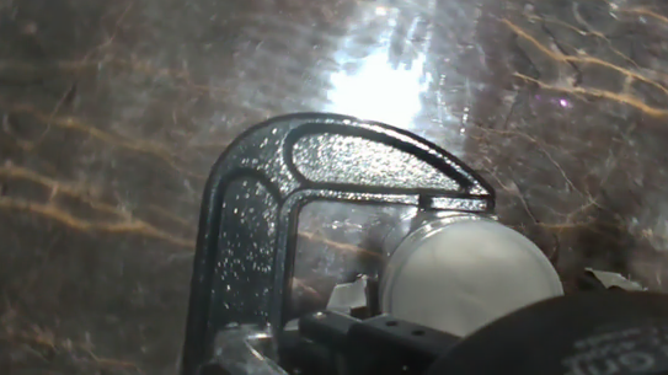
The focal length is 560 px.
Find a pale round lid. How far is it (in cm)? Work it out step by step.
Pixel: (469, 271)
Opposite edges: (382, 308), (533, 244)
Span in the image = sqrt((533 - 382)**2 + (308 - 244)**2) = 164 px
Physical span ~ 6.2 cm
Distance from the camera = focal length * physical span / span in the image = 560 * 6.2 / 164 = 21.2 cm
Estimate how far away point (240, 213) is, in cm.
25.9
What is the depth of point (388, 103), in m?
0.279
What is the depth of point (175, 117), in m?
0.278
